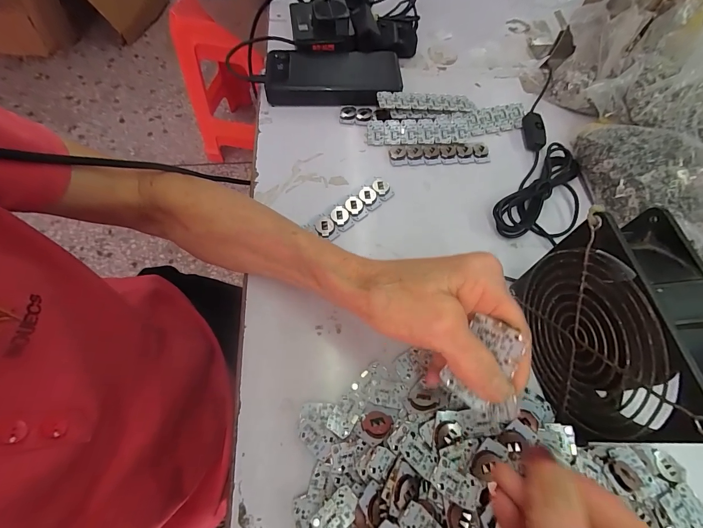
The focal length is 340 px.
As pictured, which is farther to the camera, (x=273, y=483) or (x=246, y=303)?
(x=246, y=303)

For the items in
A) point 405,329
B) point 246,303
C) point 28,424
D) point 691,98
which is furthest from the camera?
point 691,98

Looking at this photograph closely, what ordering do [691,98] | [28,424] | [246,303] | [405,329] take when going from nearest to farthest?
[405,329]
[28,424]
[246,303]
[691,98]

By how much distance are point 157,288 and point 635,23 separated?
1.953 feet

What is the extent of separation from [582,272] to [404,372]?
0.443 ft

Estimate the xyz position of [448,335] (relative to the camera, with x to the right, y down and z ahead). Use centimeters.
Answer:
(4.8, 3.5, 16.5)

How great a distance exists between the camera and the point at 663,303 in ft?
0.54

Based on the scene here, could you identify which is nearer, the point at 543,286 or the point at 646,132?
the point at 543,286

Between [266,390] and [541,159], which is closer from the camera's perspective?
[266,390]

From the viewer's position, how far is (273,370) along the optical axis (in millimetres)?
256

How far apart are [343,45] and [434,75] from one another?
121mm

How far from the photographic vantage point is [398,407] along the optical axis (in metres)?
0.24

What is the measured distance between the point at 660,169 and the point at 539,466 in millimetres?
304

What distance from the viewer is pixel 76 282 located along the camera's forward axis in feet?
0.81

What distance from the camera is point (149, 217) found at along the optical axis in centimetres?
28.0

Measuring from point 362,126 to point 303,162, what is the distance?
0.272 feet

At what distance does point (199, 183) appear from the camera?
0.923 ft

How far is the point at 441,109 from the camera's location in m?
0.37

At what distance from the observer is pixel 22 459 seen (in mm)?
187

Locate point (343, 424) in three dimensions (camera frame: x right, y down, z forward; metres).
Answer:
(-0.006, 0.109, 0.229)

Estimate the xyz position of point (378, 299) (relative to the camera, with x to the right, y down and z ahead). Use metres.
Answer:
(0.015, 0.019, 0.182)

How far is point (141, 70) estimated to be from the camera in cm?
174.3

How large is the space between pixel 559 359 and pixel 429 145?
24.0 cm
